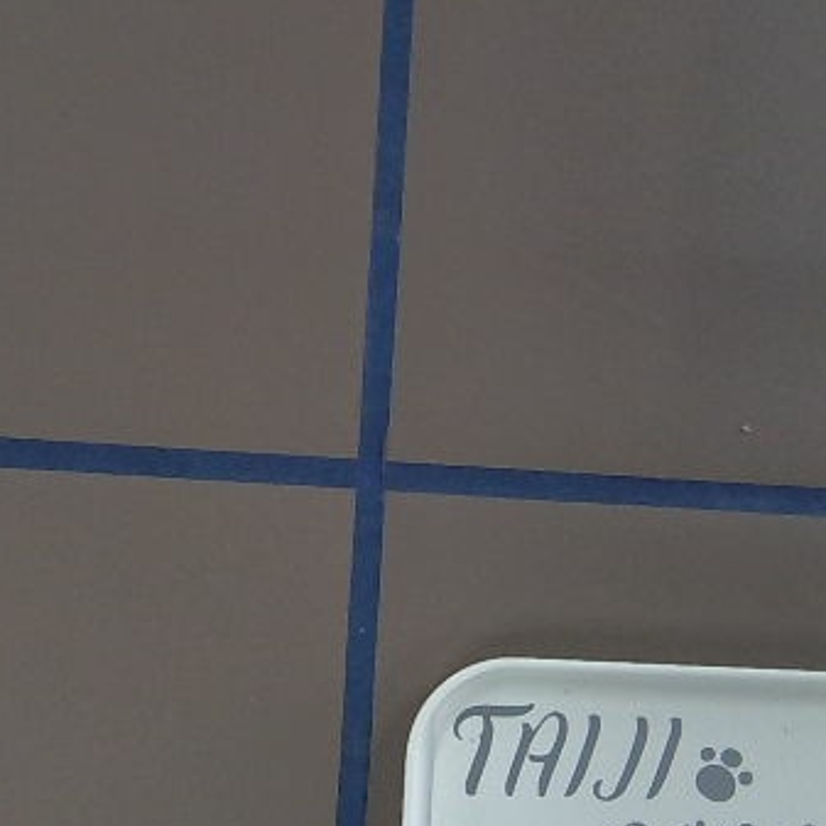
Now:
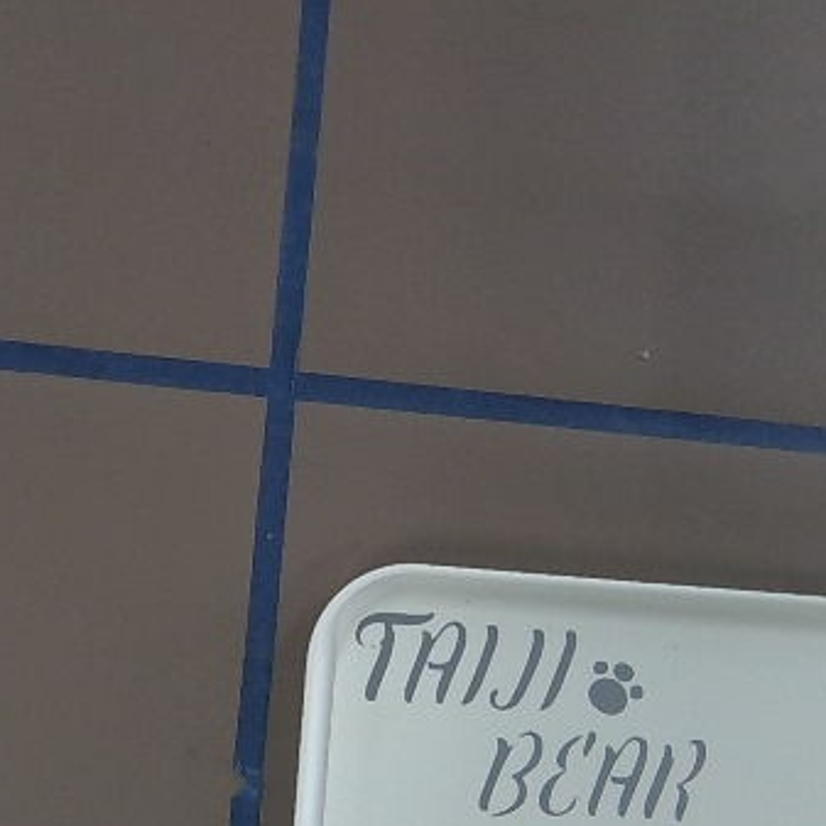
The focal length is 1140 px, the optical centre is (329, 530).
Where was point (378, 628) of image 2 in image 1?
[477, 721]
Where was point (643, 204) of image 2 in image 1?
[740, 271]
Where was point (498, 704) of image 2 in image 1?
[602, 795]
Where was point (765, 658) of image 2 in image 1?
out of view
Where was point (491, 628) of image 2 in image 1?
[593, 718]
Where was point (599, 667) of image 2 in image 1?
[706, 754]
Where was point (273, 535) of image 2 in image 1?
[366, 630]
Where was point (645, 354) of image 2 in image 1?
[747, 427]
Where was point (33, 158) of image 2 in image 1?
[111, 256]
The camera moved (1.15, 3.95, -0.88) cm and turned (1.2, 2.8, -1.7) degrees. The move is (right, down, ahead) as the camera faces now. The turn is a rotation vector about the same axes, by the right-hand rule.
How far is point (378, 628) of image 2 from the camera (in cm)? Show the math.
Match in image 1: (477, 721)
Lens distortion: small
Corrected for the turn = (477, 721) rotated by (-1.2, -2.8, 1.7) degrees = (415, 748)
Disparity in y = 748 - 628 = 120 px
Pixels from centre = 748 - 530 = 218 px
Depth = (focal length * move down - pixels from centre * move ahead) / disparity = (1140 * 3.95 - 218 * (-0.88)) / 120 = (4503 - (-191.84)) / 120 = 4694.84 / 120 = 39.1 cm
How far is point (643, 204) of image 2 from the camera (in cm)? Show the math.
Match in image 1: (740, 271)
Lens distortion: small
Corrected for the turn = (740, 271) rotated by (-1.2, -2.8, 1.7) degrees = (683, 311)
Disparity in y = 311 - 204 = 107 px
Pixels from centre = 311 - 530 = -219 px
Depth = (focal length * move down - pixels from centre * move ahead) / disparity = (1140 * 3.95 - (-219) * (-0.88)) / 107 = (4503 - 192.72) / 107 = 4310.28 / 107 = 40.3 cm
